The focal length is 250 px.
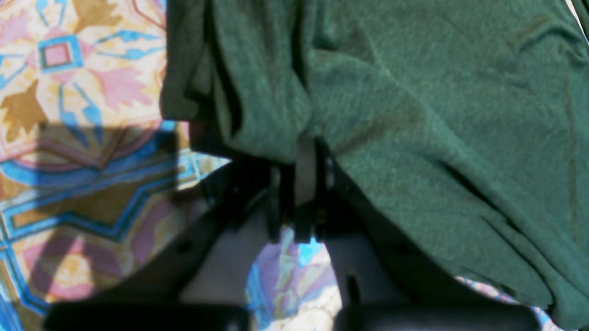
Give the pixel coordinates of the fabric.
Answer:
[414, 92]

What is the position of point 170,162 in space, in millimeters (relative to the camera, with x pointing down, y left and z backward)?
(-2, 52, -99)

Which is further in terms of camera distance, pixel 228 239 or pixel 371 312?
pixel 228 239

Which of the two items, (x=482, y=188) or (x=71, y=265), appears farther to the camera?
(x=482, y=188)

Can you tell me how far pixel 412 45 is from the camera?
14.8 centimetres

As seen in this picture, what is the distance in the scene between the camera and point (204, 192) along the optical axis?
0.341 ft

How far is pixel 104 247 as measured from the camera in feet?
0.301

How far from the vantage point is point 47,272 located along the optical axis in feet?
0.280

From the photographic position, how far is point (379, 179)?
0.128 meters

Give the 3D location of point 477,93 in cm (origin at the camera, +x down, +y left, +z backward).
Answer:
(-5.0, -12.0, -16.7)

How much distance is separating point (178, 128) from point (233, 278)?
6.1 centimetres

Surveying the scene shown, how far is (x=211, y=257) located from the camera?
0.062 m

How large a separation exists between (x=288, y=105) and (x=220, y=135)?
0.031m

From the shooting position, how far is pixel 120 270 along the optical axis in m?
0.094

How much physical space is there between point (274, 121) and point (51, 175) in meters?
0.081

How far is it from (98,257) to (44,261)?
16mm

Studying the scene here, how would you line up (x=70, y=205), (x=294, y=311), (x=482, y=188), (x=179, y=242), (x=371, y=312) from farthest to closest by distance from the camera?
(x=482, y=188) → (x=294, y=311) → (x=70, y=205) → (x=179, y=242) → (x=371, y=312)

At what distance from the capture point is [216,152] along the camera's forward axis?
0.331 ft
